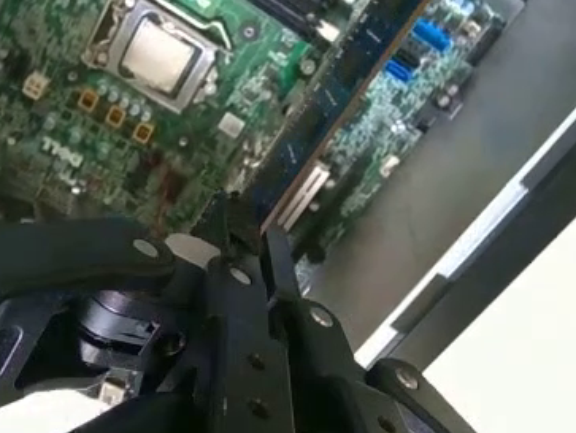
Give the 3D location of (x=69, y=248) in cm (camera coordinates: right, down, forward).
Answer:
(-3.5, 0.5, 9.6)

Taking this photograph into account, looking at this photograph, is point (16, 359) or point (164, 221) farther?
point (164, 221)

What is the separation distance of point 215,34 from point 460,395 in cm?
33.3

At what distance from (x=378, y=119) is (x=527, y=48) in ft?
0.290

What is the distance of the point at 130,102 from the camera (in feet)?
1.223

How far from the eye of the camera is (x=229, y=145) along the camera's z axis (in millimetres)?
389

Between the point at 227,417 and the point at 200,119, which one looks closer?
the point at 227,417

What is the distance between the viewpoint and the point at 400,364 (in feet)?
0.389

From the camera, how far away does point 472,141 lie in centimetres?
33.7

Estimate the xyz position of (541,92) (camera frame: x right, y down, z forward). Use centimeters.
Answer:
(11.4, -5.6, 30.1)

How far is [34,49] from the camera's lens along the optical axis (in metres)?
0.358

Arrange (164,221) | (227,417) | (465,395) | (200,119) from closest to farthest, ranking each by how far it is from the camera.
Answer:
(227,417), (200,119), (164,221), (465,395)

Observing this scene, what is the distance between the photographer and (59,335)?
100 millimetres

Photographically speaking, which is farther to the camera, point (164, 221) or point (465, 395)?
point (465, 395)

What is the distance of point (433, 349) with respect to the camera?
0.877 feet

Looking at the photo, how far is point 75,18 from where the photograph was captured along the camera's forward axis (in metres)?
0.352

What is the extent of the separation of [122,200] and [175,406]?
332 millimetres

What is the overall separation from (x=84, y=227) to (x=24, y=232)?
0.040 ft

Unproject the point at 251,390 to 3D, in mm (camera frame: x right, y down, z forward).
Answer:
(-5, 23, 83)

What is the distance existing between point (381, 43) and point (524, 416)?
45.0cm

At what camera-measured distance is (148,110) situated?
0.376 meters

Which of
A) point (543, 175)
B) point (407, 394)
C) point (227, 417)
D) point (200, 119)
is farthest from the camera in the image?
point (200, 119)

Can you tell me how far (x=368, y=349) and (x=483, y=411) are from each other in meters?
0.284
